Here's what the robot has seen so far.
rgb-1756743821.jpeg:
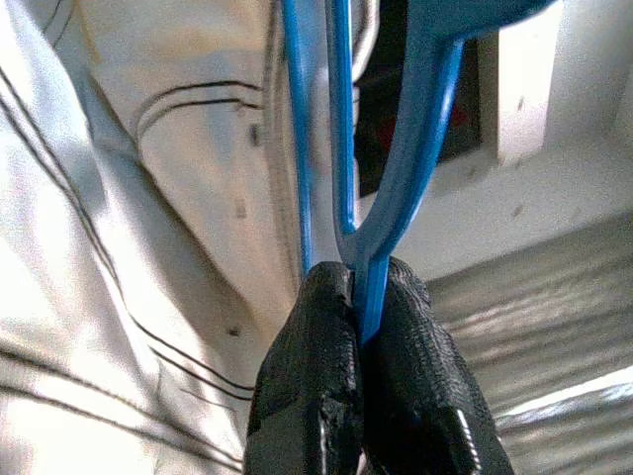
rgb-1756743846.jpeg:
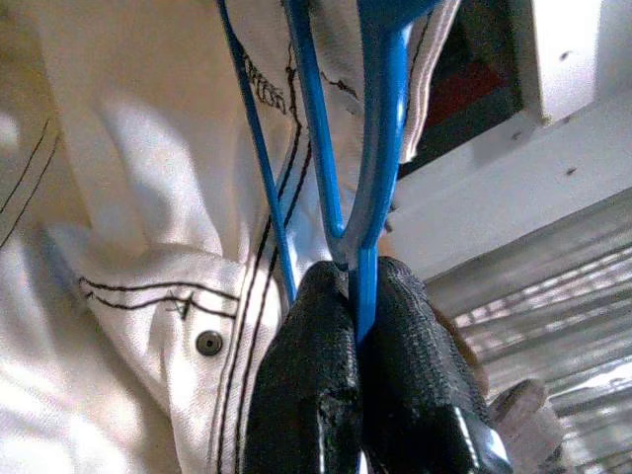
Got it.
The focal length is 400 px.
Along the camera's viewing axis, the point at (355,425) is two inches out.
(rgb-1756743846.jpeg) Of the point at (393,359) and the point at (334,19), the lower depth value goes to the point at (393,359).
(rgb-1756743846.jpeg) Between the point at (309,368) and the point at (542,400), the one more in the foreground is the point at (309,368).
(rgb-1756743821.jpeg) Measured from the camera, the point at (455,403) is two inches away.
